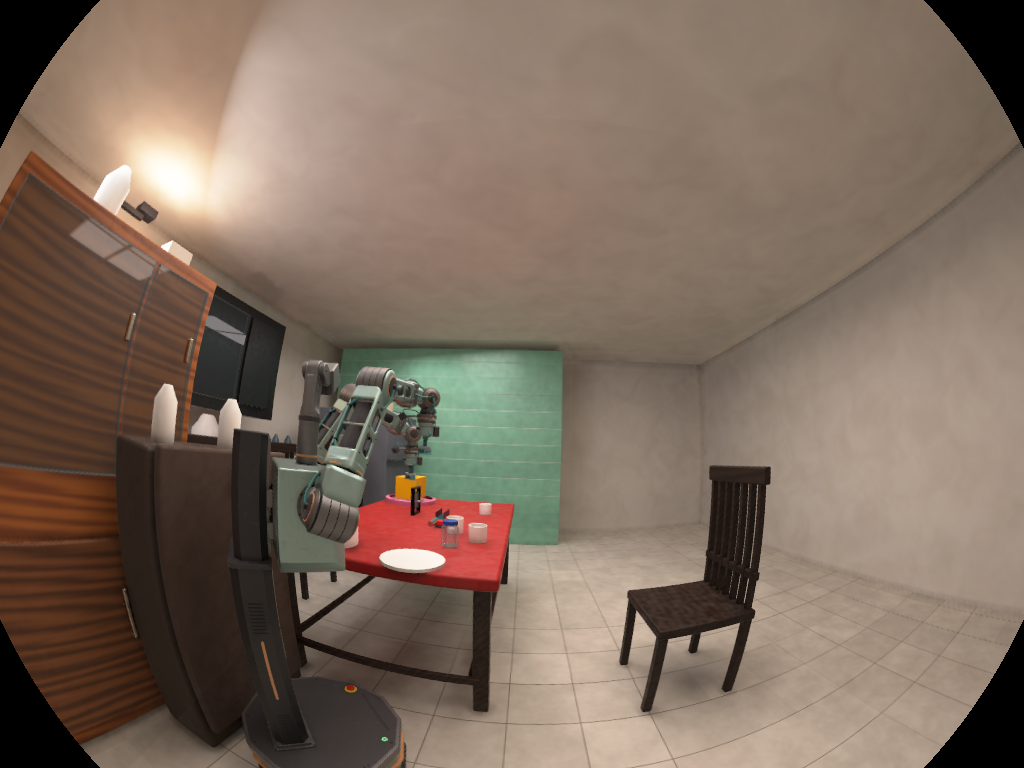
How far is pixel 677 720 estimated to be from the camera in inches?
32.27

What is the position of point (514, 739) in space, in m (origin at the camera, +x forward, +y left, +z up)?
(0.830, -0.010, -1.437)

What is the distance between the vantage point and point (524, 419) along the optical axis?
4.405m

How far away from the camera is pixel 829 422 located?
7.377ft

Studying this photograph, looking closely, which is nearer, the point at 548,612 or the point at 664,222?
the point at 664,222

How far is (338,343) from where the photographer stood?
4.774 metres

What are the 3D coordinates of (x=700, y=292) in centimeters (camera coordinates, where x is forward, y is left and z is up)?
(279.0, -178.0, 86.4)

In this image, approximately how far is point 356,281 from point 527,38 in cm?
258.1

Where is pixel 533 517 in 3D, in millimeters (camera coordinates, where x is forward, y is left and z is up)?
(4148, -277, -1722)

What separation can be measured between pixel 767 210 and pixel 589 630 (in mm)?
3001

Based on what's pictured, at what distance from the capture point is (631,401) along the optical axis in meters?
5.142

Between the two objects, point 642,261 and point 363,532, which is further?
point 642,261

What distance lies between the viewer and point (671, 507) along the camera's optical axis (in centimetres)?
477.6

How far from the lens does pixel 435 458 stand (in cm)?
434.5

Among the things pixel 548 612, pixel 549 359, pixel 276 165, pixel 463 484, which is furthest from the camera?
pixel 549 359

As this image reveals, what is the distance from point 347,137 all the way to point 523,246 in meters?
1.449

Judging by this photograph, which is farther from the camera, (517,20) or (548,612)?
(548,612)

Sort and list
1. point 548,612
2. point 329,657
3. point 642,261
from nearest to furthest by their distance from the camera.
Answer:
point 329,657 < point 548,612 < point 642,261

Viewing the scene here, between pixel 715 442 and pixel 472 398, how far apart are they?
3747 millimetres

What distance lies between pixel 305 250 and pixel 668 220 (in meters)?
2.740

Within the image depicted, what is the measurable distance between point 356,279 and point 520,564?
3.312 meters

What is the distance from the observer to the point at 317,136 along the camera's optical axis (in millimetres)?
1219

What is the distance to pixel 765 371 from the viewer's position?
3383mm
